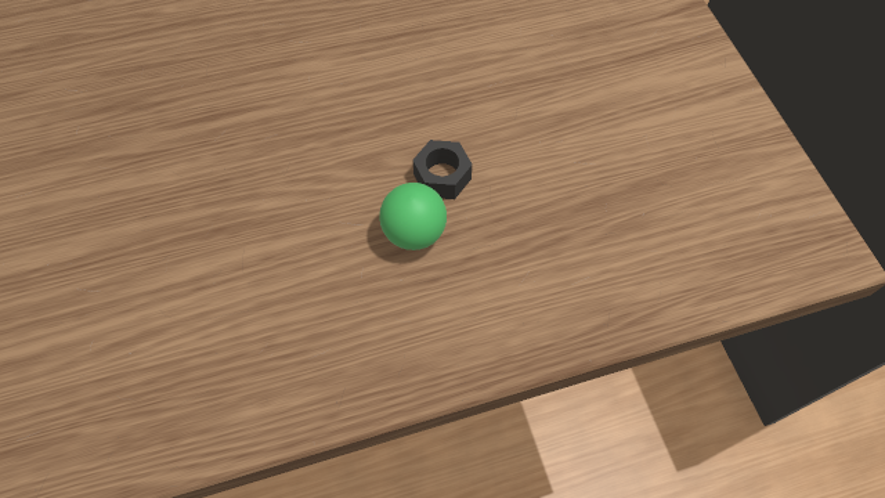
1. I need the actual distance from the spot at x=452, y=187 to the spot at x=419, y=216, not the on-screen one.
2 inches
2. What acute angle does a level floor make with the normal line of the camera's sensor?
63°
